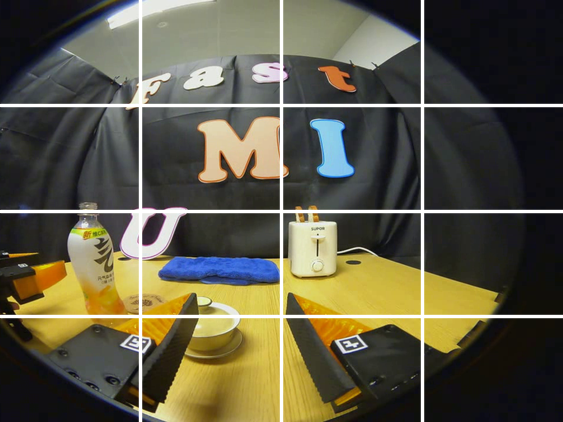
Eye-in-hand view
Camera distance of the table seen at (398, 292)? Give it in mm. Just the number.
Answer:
321
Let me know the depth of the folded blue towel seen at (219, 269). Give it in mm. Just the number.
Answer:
446
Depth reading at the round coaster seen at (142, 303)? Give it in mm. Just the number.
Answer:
234
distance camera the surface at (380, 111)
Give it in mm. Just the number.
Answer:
800
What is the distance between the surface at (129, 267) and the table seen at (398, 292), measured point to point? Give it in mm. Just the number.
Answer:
788
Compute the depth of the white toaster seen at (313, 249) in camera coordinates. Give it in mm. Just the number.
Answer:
491
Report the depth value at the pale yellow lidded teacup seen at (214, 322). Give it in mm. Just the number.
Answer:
158
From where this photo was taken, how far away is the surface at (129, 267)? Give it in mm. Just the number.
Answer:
455
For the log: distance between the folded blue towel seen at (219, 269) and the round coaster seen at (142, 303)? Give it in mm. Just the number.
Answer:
231
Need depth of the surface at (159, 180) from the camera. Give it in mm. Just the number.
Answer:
762
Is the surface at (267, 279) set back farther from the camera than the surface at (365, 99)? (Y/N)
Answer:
N
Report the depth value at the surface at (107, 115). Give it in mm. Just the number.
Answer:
753
